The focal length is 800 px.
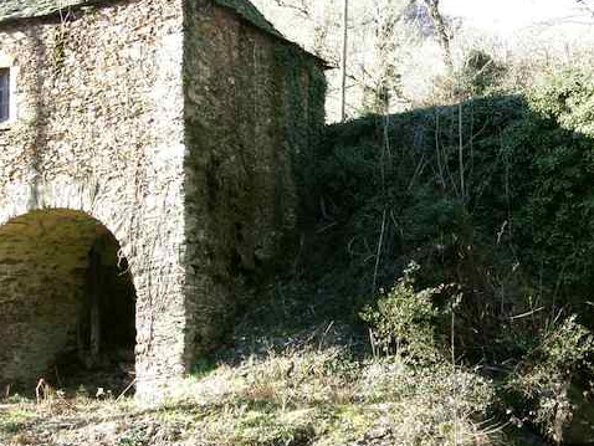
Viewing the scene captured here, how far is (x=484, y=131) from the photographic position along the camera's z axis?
13.4 meters

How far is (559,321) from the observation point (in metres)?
11.1

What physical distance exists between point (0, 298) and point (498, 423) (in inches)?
338

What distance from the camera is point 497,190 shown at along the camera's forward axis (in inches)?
499

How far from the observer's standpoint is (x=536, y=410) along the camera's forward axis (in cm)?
922

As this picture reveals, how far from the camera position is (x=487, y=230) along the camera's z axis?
40.6 feet

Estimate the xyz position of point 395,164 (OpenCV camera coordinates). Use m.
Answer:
(1.73, -1.02, 13.90)

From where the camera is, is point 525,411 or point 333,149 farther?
point 333,149

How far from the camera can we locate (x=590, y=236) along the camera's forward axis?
37.4ft

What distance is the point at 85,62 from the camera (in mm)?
12363

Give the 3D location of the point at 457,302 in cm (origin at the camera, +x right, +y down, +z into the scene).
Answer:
(206, 102, 1010)

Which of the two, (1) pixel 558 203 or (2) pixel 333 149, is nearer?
(1) pixel 558 203

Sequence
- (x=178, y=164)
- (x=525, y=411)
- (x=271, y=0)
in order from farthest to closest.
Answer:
(x=271, y=0), (x=178, y=164), (x=525, y=411)

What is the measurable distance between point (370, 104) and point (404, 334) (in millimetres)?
14856

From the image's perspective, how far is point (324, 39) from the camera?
29.5m

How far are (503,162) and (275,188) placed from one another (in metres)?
3.85

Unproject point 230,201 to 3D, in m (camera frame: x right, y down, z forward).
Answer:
(-1.03, -0.33, 12.44)

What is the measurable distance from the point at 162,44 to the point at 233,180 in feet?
7.59

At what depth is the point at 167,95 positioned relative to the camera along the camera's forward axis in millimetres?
11579

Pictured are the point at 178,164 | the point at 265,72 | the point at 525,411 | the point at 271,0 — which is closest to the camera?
the point at 525,411

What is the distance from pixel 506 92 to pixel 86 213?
7.91m

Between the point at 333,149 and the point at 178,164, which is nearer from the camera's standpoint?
the point at 178,164

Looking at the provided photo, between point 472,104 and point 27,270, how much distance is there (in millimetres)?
8117
